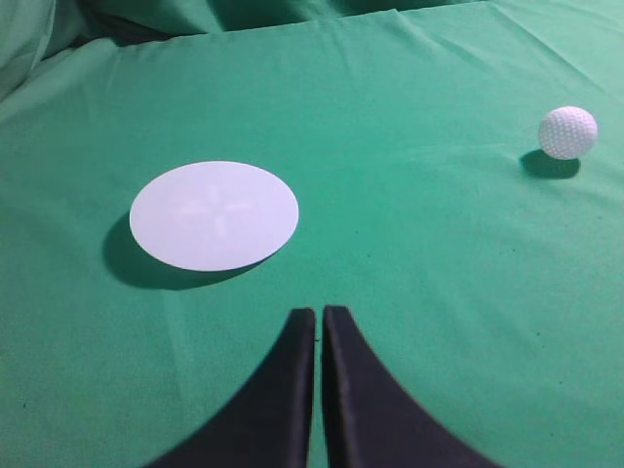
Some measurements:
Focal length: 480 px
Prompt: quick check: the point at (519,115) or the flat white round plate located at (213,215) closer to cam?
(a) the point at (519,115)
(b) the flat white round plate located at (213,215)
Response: b

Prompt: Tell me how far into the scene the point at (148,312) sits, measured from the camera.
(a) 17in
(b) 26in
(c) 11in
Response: c

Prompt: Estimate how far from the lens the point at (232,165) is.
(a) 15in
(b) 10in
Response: a

